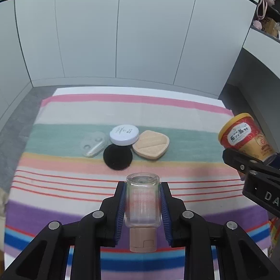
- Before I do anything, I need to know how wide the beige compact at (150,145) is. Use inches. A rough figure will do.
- 2 in.
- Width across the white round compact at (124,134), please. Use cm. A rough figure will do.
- 6 cm.
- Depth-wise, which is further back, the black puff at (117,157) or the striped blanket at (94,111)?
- The striped blanket.
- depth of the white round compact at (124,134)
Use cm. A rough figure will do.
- 27 cm.
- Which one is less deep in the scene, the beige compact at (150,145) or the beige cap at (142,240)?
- The beige cap.
